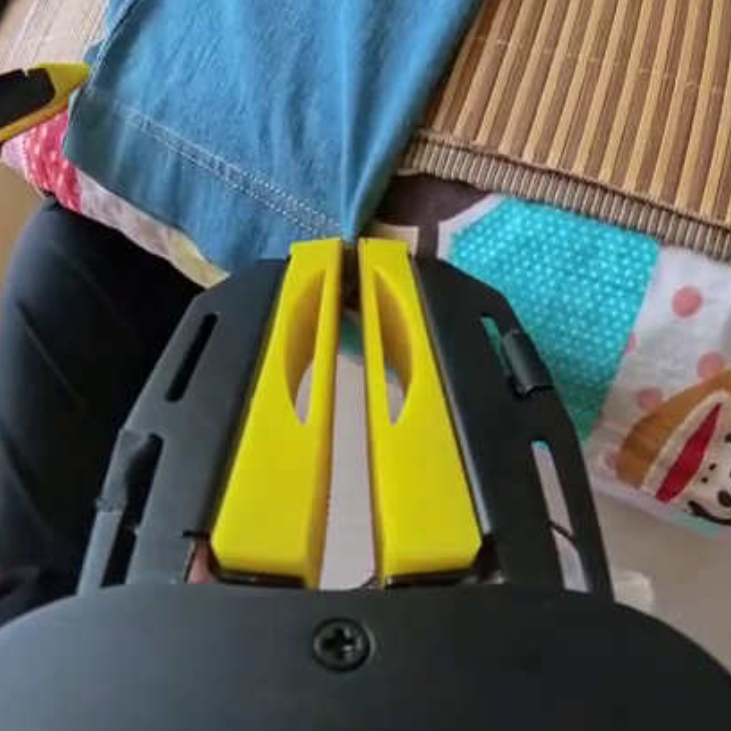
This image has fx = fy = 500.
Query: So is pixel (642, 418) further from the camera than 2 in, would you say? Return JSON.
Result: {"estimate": true}
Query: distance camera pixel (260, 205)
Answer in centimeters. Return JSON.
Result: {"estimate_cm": 19.3}
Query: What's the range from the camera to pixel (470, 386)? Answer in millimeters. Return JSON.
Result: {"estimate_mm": 86}
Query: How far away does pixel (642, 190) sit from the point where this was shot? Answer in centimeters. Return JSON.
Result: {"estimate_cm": 12.8}
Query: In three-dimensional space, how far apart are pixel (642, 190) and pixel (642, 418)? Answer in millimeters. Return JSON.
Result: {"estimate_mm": 68}
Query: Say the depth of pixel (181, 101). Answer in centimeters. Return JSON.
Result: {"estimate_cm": 21.3}
